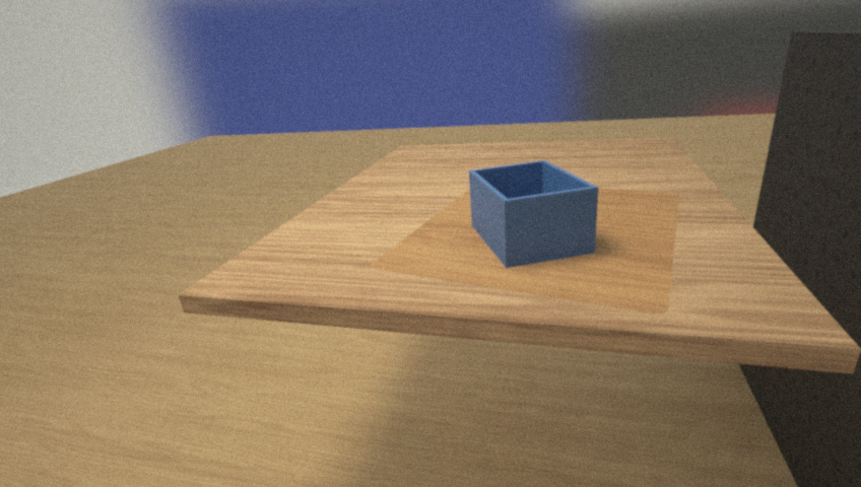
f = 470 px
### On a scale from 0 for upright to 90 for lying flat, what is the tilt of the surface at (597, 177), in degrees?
90

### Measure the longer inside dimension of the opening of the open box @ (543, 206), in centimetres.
14.5

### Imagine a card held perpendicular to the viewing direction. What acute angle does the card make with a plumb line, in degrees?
23

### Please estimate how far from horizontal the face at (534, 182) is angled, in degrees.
90

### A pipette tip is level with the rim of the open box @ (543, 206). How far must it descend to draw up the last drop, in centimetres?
8.3

